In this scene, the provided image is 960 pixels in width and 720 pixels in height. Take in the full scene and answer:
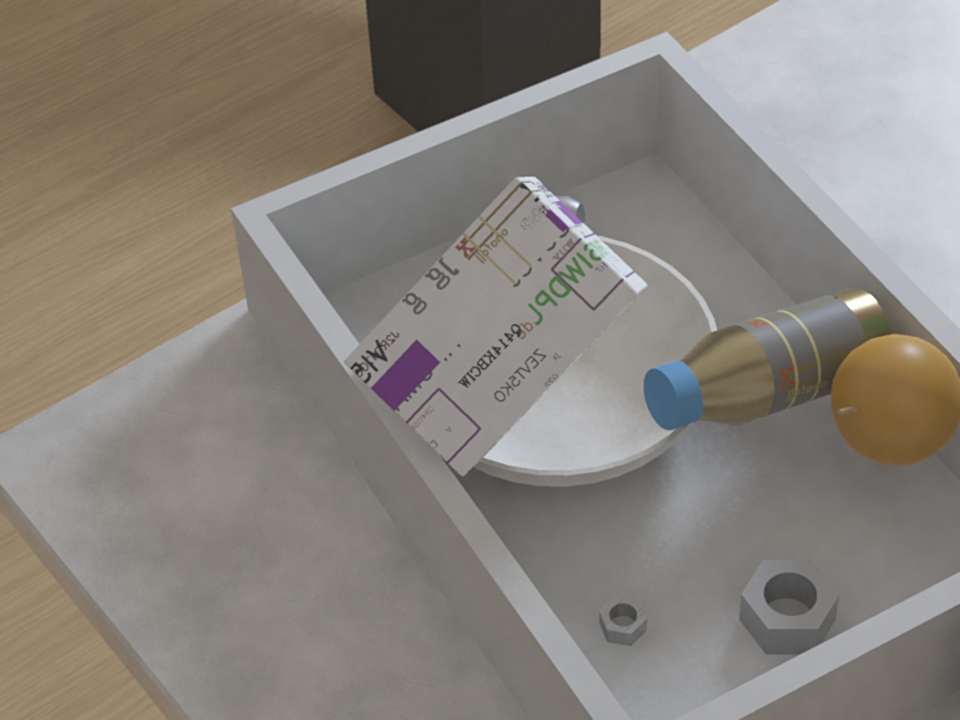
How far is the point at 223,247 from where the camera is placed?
2343 millimetres

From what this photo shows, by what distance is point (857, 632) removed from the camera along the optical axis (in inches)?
36.27

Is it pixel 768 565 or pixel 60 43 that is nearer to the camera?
pixel 768 565

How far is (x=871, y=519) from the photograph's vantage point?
105.0cm

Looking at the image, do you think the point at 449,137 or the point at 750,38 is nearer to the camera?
the point at 449,137

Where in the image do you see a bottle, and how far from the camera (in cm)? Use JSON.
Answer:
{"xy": [764, 362], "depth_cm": 101.3}

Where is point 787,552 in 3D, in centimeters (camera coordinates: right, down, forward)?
(14.6, 9.1, 103.9)

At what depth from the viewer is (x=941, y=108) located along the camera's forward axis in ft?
4.088

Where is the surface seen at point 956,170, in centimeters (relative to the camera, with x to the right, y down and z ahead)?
(26.3, -10.5, 121.2)

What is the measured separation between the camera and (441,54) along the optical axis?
7.567 ft

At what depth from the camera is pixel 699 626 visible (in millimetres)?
1013

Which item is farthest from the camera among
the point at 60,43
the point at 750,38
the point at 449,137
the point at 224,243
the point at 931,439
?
the point at 60,43

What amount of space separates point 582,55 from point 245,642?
1.410m

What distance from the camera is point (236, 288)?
2302 millimetres

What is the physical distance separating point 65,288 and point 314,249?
122.6 cm

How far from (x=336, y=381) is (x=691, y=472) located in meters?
0.179

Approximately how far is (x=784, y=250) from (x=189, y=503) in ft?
1.084

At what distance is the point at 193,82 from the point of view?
99.32 inches
